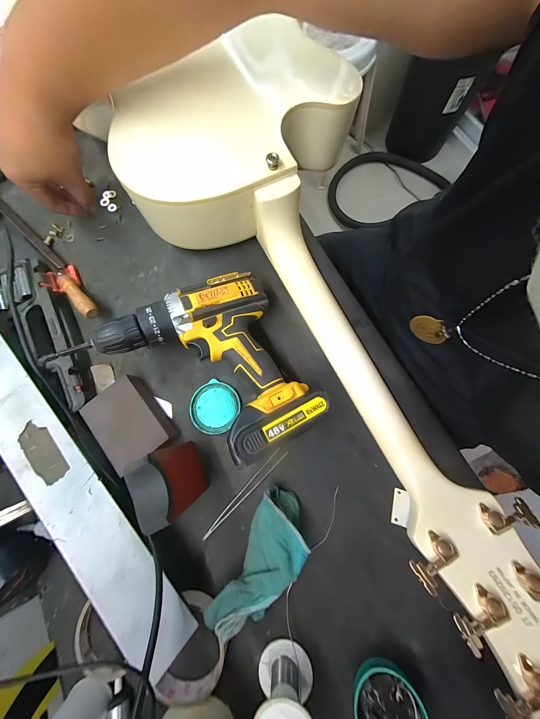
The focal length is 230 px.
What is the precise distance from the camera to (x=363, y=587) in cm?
25.2

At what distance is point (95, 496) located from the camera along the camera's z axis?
0.780 feet

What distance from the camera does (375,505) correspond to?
0.876 ft

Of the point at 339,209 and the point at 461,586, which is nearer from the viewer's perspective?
the point at 461,586

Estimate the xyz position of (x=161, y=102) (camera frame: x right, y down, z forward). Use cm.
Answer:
(-12.2, -29.2, 26.4)

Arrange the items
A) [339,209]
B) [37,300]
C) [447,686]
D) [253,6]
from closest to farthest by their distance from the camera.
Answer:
[253,6] → [447,686] → [37,300] → [339,209]

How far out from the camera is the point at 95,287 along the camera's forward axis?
1.143 ft

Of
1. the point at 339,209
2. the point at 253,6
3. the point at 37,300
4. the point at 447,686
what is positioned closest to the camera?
the point at 253,6

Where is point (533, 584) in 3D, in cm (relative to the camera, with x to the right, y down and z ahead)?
(22.9, 19.5, 20.2)

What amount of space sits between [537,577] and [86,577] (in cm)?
39.9

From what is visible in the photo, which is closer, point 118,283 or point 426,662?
point 426,662

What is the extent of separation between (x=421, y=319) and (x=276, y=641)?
1.292 ft

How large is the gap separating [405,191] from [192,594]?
5.285ft

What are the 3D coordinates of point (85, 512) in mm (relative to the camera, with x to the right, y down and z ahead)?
(-181, 150, 228)

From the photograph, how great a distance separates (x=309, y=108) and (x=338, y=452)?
415 mm

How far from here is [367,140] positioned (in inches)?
47.16

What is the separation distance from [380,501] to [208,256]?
39.4 centimetres

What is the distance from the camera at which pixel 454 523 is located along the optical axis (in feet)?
0.765

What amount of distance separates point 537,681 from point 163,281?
54.1cm

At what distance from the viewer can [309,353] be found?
1.004 feet

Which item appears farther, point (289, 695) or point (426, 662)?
point (426, 662)

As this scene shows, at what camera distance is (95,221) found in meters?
0.372

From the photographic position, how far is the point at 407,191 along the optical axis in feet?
3.825
